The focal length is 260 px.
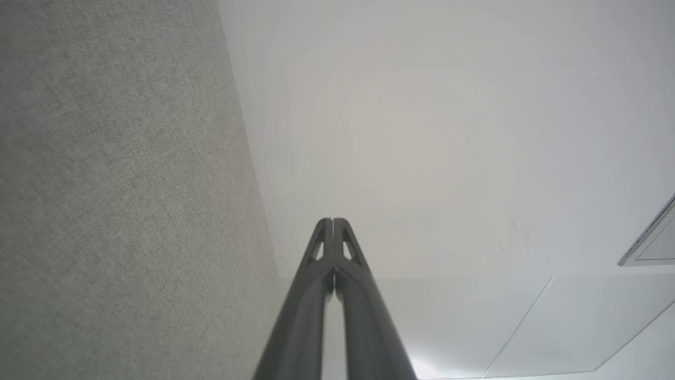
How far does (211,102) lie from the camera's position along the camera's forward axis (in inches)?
10.50

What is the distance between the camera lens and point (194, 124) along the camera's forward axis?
234mm

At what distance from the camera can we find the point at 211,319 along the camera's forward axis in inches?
10.00

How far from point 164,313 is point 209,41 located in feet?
0.861

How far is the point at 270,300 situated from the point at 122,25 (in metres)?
0.451

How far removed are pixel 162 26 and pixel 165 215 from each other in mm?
146

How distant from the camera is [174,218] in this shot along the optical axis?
7.95 inches

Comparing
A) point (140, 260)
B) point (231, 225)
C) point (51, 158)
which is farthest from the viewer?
point (231, 225)

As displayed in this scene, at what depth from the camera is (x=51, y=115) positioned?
116mm

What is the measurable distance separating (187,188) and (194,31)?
150 millimetres

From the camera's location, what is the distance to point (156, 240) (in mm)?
183

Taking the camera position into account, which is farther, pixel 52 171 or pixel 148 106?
pixel 148 106

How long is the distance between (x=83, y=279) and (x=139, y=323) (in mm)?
57

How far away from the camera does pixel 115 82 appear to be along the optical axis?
15.2cm

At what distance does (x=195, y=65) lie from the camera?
0.241 m

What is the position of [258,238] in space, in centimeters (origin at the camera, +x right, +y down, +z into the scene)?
(-12.5, 9.3, 41.0)

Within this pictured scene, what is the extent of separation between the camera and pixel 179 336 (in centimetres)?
20.6

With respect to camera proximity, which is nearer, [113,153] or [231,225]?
[113,153]

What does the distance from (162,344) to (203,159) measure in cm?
15.6

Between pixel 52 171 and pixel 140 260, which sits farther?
pixel 140 260

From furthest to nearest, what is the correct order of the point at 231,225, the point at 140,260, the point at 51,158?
the point at 231,225 → the point at 140,260 → the point at 51,158

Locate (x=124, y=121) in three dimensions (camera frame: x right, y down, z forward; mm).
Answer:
(-133, -37, 158)

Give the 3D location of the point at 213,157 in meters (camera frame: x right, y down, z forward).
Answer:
(-0.128, -0.024, 0.266)
